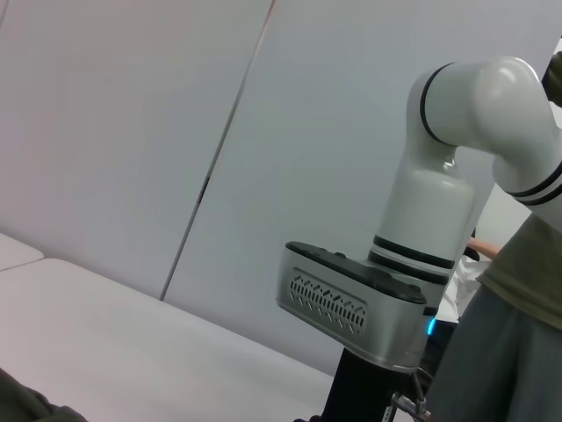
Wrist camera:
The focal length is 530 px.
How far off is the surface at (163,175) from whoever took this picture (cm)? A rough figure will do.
Depth: 80 cm.
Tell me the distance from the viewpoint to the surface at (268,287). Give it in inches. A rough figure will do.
31 in from the camera.
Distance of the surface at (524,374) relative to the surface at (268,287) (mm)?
About 451 mm, straight-line.
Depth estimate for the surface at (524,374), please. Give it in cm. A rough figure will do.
That's 88 cm.
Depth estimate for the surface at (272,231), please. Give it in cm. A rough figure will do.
Estimated at 79 cm.
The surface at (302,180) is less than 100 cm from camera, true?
yep
